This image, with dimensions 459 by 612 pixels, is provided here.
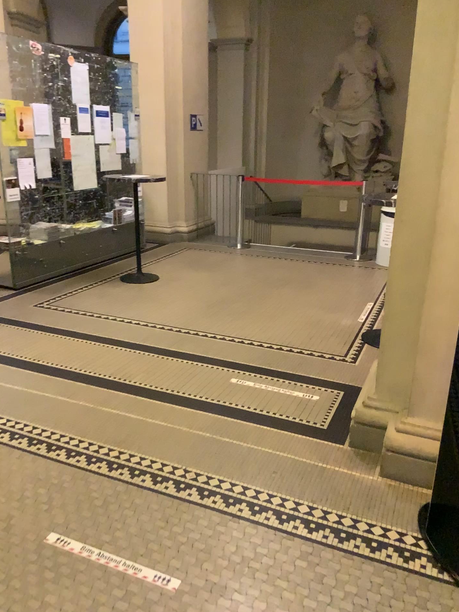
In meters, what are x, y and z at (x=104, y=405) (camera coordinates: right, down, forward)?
(-0.74, 0.58, 3.05)

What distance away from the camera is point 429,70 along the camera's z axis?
214cm

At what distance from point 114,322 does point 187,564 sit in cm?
269

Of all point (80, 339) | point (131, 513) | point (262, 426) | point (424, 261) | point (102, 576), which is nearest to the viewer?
point (102, 576)

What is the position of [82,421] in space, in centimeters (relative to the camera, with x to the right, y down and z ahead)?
(-81, 64, 287)

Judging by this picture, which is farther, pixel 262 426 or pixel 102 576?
pixel 262 426

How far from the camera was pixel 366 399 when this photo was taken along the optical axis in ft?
8.83

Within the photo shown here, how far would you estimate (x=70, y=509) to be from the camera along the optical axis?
220 centimetres

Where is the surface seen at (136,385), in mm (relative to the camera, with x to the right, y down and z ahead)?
(-593, 505, 3289)

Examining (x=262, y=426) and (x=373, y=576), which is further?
(x=262, y=426)

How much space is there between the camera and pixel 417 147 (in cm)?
224

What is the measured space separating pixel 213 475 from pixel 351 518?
0.65 m

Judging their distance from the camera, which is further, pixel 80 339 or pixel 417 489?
pixel 80 339

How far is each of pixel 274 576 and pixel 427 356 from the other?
1.13m

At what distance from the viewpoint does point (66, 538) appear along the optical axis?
204cm

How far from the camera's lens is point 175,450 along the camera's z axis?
2624mm

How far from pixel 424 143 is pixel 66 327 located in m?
3.11

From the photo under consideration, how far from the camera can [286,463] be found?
99.7 inches

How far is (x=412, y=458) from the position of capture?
237 centimetres

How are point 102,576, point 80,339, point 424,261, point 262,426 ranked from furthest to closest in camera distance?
point 80,339, point 262,426, point 424,261, point 102,576

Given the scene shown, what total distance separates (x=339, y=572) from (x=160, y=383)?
172 cm

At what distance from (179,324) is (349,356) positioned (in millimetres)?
1432

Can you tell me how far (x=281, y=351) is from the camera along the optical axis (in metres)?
3.84
